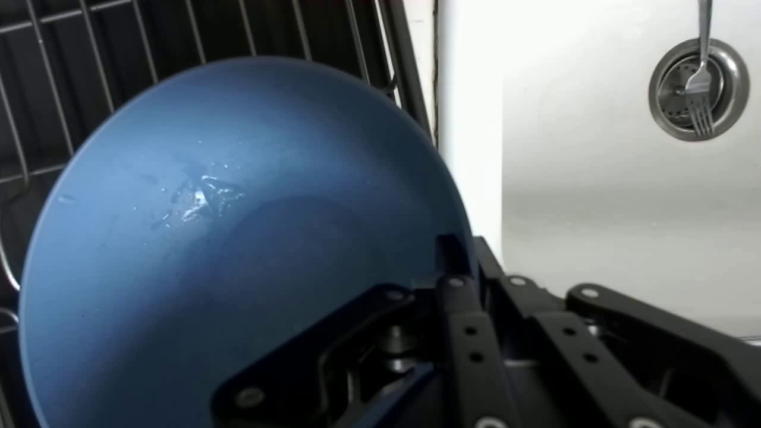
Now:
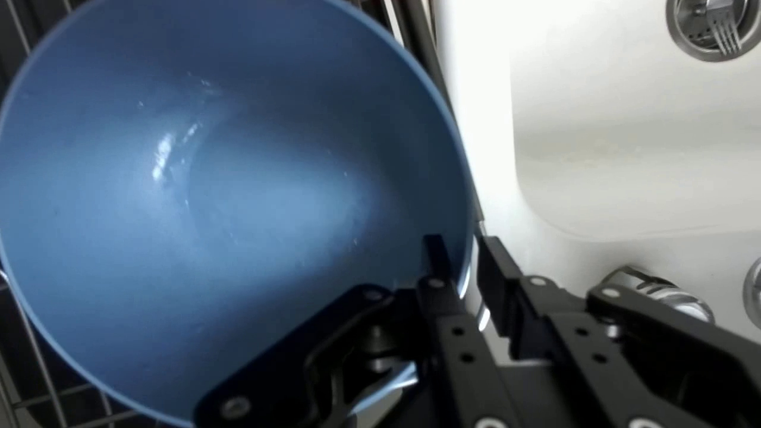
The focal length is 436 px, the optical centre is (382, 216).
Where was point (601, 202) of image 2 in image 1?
[580, 262]
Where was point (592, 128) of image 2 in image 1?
[575, 192]
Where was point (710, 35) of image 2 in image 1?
[687, 115]
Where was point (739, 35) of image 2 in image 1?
[713, 119]
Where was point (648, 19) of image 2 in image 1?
[632, 97]
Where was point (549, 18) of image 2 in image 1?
[542, 89]
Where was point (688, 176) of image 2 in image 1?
[660, 244]
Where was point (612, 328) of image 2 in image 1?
on the gripper
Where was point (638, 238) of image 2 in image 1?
hidden
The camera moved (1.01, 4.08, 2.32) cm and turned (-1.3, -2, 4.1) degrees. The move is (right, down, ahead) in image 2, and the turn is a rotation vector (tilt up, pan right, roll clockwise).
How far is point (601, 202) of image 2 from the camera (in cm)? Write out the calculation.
Same point in image 1: (580, 262)
Lens distortion: small
Without the rotation = (580, 262) rotated by (1.3, 2, -4.1) degrees = (601, 238)
Disparity in y = 238 - 202 = 36 px
Pixels from centre = 238 - 216 = 22 px
Depth = (focal length * move down - pixels from centre * move ahead) / disparity = (436 * 4.08 - 22 * 2.32) / 36 = (1778.88 - 51.04) / 36 = 1727.84 / 36 = 48.0 cm
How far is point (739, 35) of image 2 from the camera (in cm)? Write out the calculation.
Same point in image 1: (713, 119)
Lens distortion: small
Without the rotation = (713, 119) rotated by (1.3, 2, -4.1) degrees = (731, 81)
Disparity in y = 81 - 35 = 46 px
Pixels from centre = 81 - 216 = -135 px
Depth = (focal length * move down - pixels from centre * move ahead) / disparity = (436 * 4.08 - (-135) * 2.32) / 46 = (1778.88 - (-313.2)) / 46 = 2092.08 / 46 = 45.5 cm
